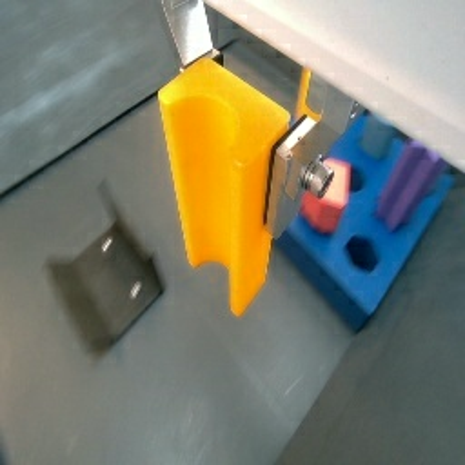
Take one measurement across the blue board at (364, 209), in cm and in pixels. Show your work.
Actual size: about 21.6 cm
Edge pixels: (318, 286), (400, 152)
Size in the image = sqrt((400 - 318)^2 + (286 - 152)^2) = 157 px
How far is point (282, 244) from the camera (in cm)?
40.7
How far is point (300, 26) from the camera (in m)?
0.076
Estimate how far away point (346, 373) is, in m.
0.328
